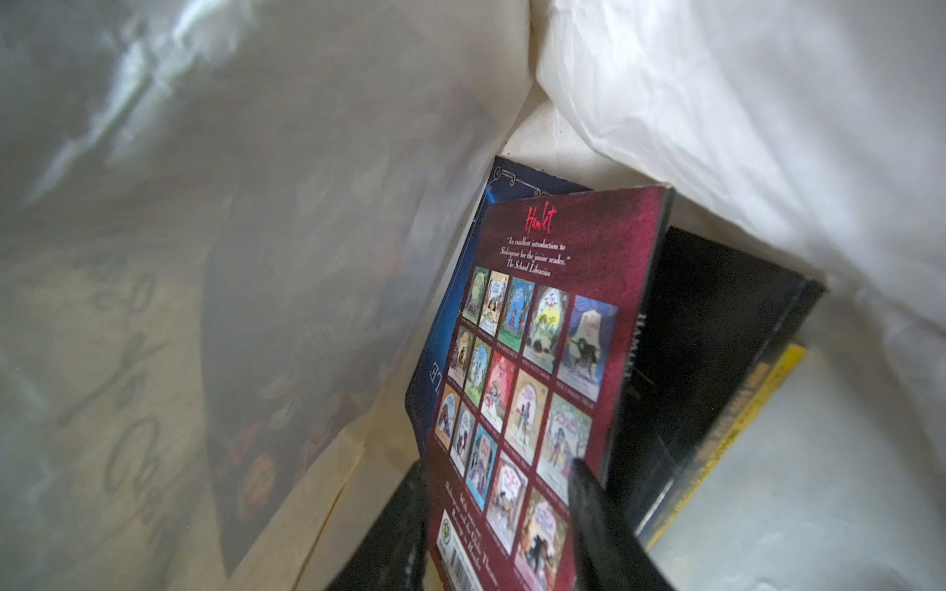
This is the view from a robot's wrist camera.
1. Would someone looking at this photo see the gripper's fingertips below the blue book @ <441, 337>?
yes
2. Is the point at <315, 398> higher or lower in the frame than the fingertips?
higher
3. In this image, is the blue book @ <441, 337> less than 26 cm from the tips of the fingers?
yes
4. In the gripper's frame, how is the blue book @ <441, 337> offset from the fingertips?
left: 3.2 cm; down: 4.2 cm; forward: 12.7 cm
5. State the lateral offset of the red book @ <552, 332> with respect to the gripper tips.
right: 2.7 cm
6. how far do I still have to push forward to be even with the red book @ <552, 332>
5.4 cm
